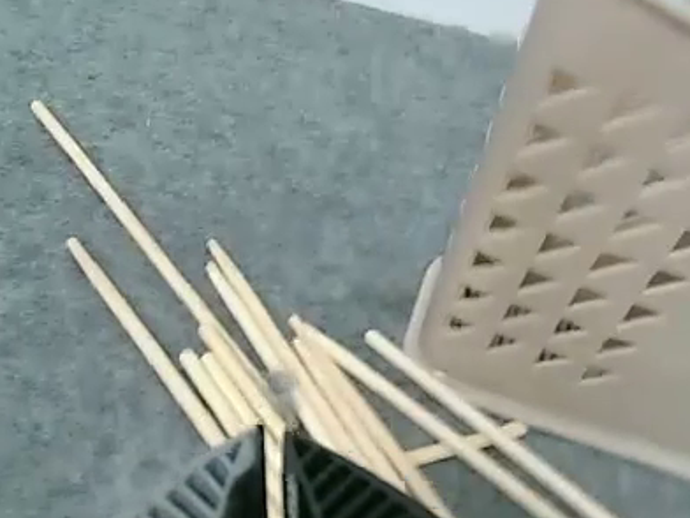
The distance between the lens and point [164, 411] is 9.7 in.
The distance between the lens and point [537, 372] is 10.3 in.
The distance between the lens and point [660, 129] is 7.4 in.
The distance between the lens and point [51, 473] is 8.8 in.
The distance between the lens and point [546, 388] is 10.4 in.
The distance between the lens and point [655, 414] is 10.1 in.
